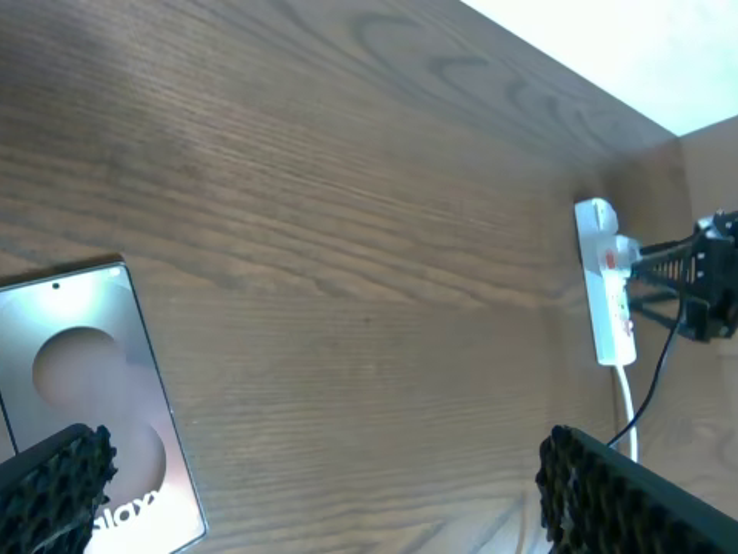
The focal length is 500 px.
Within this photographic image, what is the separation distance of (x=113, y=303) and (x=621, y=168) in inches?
30.10

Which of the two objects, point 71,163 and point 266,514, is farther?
point 266,514

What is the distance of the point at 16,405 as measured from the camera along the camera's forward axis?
0.744ft

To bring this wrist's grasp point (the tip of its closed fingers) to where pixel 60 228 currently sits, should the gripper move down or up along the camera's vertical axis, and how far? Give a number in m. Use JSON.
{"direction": "up", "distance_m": 0.060}

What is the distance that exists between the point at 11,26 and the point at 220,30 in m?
0.136

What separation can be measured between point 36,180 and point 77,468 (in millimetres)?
233

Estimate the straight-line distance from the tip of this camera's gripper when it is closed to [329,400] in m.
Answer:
0.270

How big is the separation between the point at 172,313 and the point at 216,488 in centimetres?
10.9

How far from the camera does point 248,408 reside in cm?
31.5

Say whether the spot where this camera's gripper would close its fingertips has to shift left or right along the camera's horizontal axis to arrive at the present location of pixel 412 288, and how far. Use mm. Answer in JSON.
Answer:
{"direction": "right", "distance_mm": 45}

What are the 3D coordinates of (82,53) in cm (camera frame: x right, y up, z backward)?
(-17.3, 13.5, -28.4)

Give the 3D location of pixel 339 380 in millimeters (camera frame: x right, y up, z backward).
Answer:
(-23, -76, -367)

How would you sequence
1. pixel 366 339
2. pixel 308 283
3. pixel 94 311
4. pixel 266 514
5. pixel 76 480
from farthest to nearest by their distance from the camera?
1. pixel 366 339
2. pixel 308 283
3. pixel 266 514
4. pixel 94 311
5. pixel 76 480

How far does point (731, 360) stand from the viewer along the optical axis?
2.967ft

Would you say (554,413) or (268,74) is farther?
(554,413)

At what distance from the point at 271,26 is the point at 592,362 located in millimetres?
510

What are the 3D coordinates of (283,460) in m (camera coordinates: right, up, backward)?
(-0.057, -0.121, -0.325)

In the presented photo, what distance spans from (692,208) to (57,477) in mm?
1103

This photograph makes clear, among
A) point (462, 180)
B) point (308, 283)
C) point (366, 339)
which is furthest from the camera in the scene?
point (462, 180)

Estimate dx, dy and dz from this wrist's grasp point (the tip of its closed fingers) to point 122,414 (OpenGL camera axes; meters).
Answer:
(-0.124, -0.040, -0.162)

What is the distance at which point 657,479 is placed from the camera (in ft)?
0.254

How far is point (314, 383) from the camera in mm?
352

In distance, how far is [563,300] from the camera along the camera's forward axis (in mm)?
599

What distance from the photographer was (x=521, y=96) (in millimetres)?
628

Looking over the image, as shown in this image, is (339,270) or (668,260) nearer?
(339,270)

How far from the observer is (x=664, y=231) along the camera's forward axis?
85.9cm

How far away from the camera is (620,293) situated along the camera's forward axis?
2.079 ft
